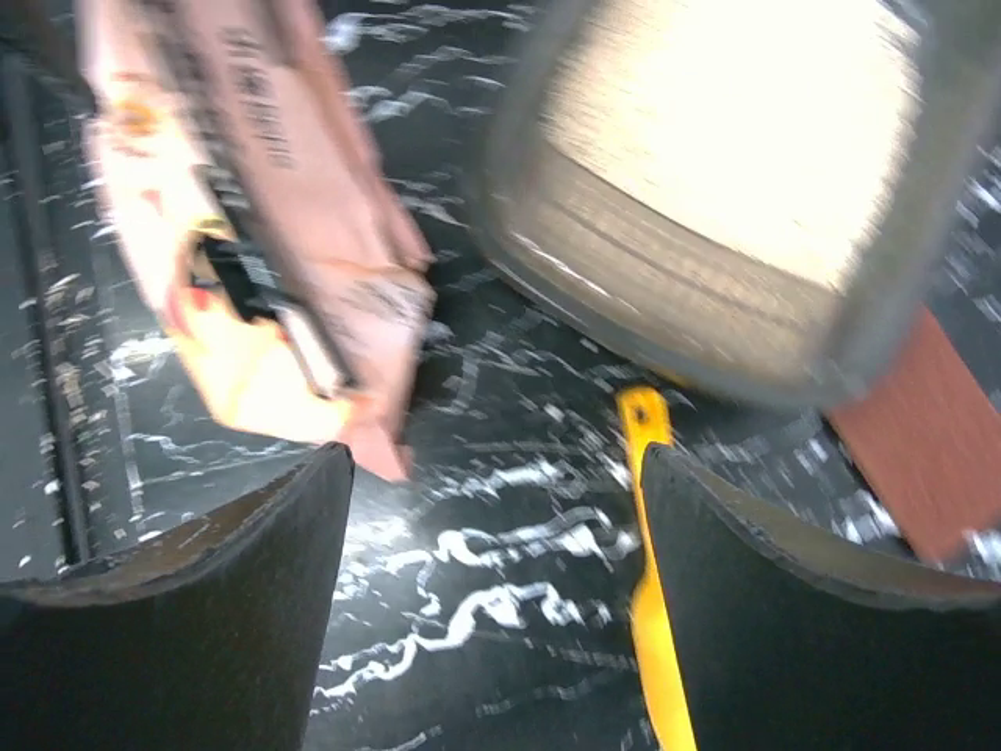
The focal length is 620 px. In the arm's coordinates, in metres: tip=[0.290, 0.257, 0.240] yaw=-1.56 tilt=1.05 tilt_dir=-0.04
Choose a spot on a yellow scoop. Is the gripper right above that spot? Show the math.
Yellow scoop: pixel (645, 415)
Spot straight below the gripper: (472, 478)
Offset right in the picture ~ 0.102 m
Offset up in the picture ~ 0.036 m
Picture right, in the arm's axes = (cos(yaw), sin(yaw)) = (cos(-1.56), sin(-1.56)) = (0.011, -1.000)
Picture up, in the arm's axes = (-sin(yaw), cos(yaw)) = (1.000, 0.011)
Move = offset right * picture right + offset up * picture up = 0.102 * (0.011, -1.000) + 0.036 * (1.000, 0.011) = (0.037, -0.102) m
New position = tip + move = (0.290, 0.257) + (0.037, -0.102) = (0.327, 0.155) m
Distance to move = sqrt(0.037**2 + (-0.102)**2) = 0.109 m
Lined up (within 0.02 m)? 0.109 >= 0.02, so no
